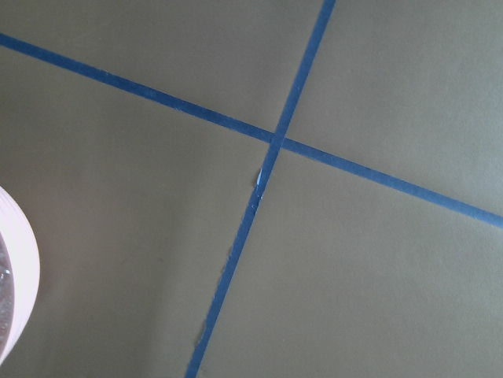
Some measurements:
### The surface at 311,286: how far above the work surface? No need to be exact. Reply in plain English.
Its height is 0 centimetres.

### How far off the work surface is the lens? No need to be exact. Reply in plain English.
It's 33 centimetres up.

